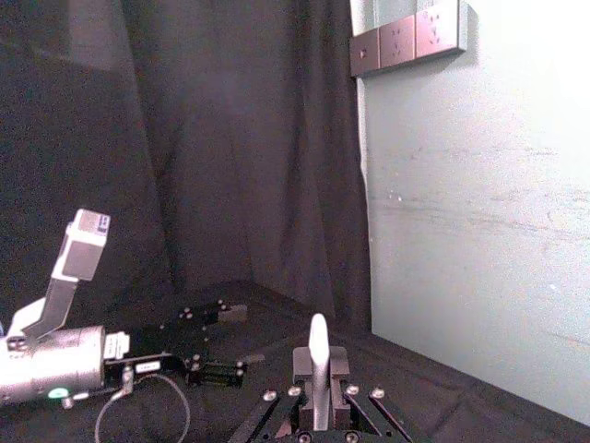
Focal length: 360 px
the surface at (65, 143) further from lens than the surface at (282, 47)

No.

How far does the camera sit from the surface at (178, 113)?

Roughly 30.3 inches.

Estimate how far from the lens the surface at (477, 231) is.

Roughly 29.3 inches.

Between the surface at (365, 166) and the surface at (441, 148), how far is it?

Roughly 8.1 inches.

